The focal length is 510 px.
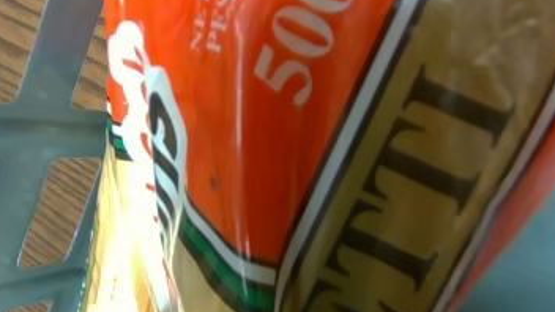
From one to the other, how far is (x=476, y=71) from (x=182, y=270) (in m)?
0.041

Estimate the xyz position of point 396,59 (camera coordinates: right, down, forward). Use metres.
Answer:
(0.012, -0.010, 0.054)

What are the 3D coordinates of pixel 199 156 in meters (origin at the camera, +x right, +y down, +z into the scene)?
(-0.010, 0.000, 0.062)

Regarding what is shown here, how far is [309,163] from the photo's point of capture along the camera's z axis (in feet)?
0.186

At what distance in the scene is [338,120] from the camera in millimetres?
56

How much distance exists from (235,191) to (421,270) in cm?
2.2

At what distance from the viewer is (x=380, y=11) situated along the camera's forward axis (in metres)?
0.054

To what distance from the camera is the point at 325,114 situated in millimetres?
56

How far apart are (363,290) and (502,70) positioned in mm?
27

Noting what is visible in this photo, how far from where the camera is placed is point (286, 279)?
58 mm

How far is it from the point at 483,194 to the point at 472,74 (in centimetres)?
1.3

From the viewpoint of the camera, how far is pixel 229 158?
0.059m

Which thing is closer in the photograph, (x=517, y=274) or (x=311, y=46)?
(x=311, y=46)

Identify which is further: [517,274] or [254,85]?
[517,274]

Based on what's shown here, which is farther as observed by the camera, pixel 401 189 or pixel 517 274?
pixel 517 274

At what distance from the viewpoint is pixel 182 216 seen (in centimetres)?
6.3

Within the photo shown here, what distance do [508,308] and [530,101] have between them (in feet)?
0.154

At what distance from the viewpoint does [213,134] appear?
61 millimetres

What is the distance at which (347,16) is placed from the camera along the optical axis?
5.5cm

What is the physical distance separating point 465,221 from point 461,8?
0.073 feet

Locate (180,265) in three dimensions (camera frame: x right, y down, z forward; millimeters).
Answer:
(-12, 14, 64)
